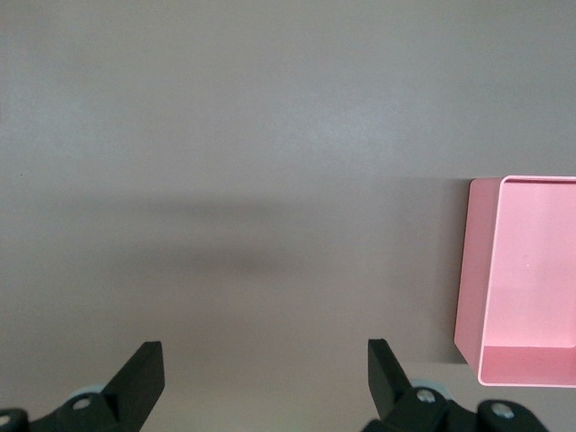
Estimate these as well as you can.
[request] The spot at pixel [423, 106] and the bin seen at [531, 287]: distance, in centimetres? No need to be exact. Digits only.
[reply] 37
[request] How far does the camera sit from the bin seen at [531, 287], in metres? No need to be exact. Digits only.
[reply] 0.60
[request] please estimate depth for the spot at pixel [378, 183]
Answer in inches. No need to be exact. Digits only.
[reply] 23
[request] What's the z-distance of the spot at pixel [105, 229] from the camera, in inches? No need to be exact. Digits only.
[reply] 23
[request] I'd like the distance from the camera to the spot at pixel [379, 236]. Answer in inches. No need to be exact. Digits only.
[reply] 23
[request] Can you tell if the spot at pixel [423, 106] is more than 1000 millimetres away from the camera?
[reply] no
